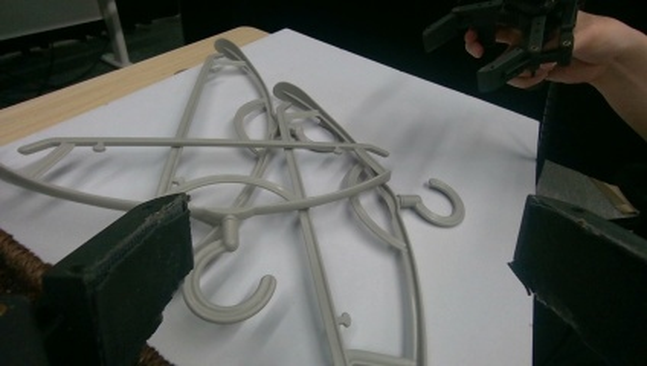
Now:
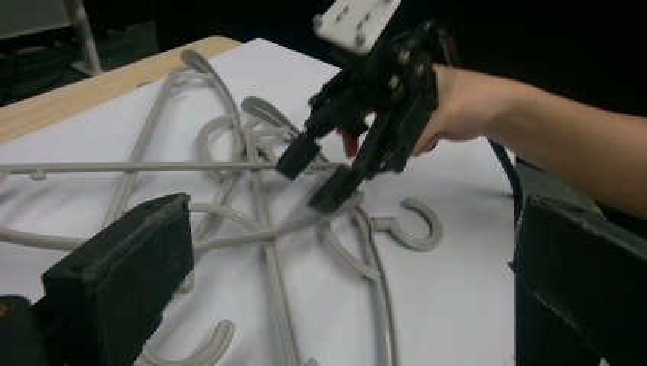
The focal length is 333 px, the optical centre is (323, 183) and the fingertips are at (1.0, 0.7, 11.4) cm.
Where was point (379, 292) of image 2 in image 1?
[406, 261]
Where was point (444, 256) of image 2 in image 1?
[468, 233]
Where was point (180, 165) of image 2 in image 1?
[220, 142]
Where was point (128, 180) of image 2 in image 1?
[176, 154]
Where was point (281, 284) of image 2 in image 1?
[315, 248]
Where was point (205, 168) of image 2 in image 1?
[242, 145]
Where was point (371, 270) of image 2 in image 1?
[397, 241]
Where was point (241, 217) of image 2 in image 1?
[278, 188]
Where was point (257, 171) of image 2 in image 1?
[290, 149]
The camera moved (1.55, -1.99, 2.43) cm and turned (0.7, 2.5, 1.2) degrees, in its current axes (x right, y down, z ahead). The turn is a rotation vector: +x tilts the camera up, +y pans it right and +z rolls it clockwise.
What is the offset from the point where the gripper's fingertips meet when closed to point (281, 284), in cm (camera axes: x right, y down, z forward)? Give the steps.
Same point in image 1: (315, 248)
Lens distortion: small
With the camera's turn undone = (315, 248) rotated by (-0.7, -2.5, -1.2) degrees = (302, 253)
Disparity in y = 253 - 284 = -31 px
Pixels from centre = 253 - 183 = 70 px
Depth = (focal length · move down - pixels from centre · move ahead) / disparity = (333 · (-1.99) - 70 · 2.43) / (-31) = (-662.67 - 170.1) / (-31) = -832.77 / (-31) = 26.9 cm
Right of the camera = (x - centre x) · depth / focal length = (281 - 323) · 26.9 / 333 = -3.4 cm
Down from the camera = (y - centre y) · depth / focal length = (284 - 183) · 26.9 / 333 = 8.2 cm
Offset = (right, down, depth) - fingertips = (-3.4, 8.2, 26.9) - (1.0, 0.7, 11.4) = (-4.4, 7.5, 15.5) cm
Between the fingers? no
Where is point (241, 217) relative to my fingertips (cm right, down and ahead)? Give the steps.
Same point in image 1: (278, 188)
Lens distortion: small
With the camera's turn undone = (278, 188) rotated by (-0.7, -2.5, -1.2) degrees = (263, 193)
Disparity in y = 193 - 217 = -24 px
Pixels from centre = 193 - 183 = 10 px
Depth = (focal length · move down - pixels from centre · move ahead) / disparity = (333 · (-1.99) - 10 · 2.43) / (-24) = (-662.67 - 24.3) / (-24) = -686.97 / (-24) = 28.6 cm
Right of the camera = (x - centre x) · depth / focal length = (241 - 323) · 28.6 / 333 = -7.0 cm
Down from the camera = (y - centre y) · depth / focal length = (217 - 183) · 28.6 / 333 = 2.9 cm
Offset = (right, down, depth) - fingertips = (-7.0, 2.9, 28.6) - (1.0, 0.7, 11.4) = (-8.0, 2.2, 17.2) cm
Between the fingers? no
